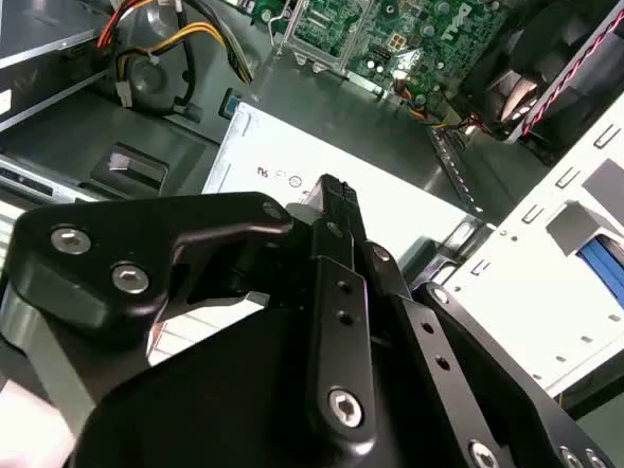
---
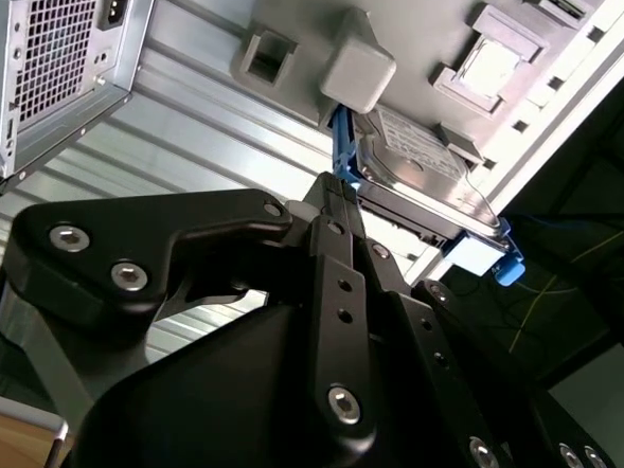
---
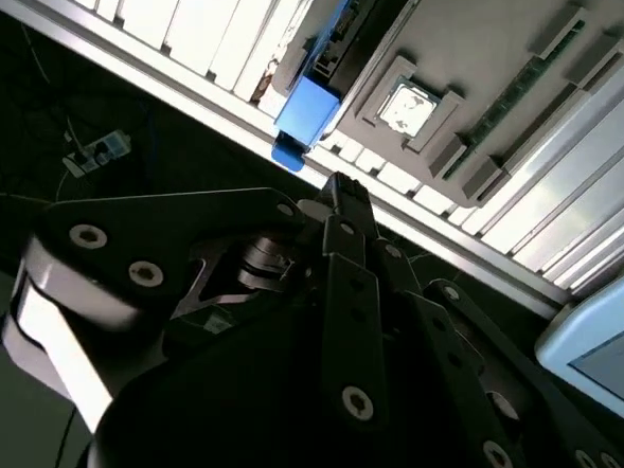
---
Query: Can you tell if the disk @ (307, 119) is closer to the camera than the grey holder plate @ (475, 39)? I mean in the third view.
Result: Yes
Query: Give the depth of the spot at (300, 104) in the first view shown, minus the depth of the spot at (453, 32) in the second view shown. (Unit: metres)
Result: -0.077 metres
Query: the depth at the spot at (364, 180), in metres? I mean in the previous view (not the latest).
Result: 0.212 metres
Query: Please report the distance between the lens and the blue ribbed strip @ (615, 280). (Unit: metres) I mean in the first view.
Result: 0.327 metres
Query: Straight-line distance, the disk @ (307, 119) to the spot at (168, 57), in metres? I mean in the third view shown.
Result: 0.201 metres
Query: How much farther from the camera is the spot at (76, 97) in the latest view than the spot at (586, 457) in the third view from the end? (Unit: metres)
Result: 1.100 metres
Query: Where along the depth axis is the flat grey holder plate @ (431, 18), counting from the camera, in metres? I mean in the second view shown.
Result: 0.299 metres
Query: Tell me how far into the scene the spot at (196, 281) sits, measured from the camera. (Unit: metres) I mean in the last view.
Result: 0.099 metres
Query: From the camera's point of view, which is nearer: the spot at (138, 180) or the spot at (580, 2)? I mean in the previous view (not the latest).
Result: The spot at (580, 2)
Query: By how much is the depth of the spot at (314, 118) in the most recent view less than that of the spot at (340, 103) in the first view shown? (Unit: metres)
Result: 0.078 metres
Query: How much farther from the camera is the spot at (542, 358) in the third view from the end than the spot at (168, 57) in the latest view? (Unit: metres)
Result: 0.182 metres
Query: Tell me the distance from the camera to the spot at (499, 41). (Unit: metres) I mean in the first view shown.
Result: 0.248 metres
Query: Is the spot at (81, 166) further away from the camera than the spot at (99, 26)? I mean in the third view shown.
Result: Yes
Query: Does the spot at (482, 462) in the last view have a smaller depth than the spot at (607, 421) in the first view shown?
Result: Yes
